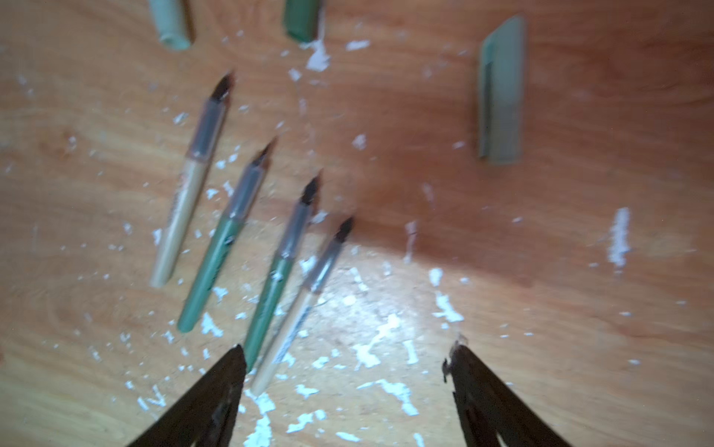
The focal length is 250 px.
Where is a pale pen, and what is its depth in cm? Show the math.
Location: (301, 302)
Opposite edges: (256, 392), (350, 215)
Size in the image = √((350 - 256)² + (392 - 215)²) = 200 px
Actual size ≈ 12.9 cm
Depth = focal length · actual size / size in the image = 250 · 12.9 / 200 = 16.1 cm
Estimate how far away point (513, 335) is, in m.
0.140
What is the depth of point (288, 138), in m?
0.136
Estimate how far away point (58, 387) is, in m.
0.188
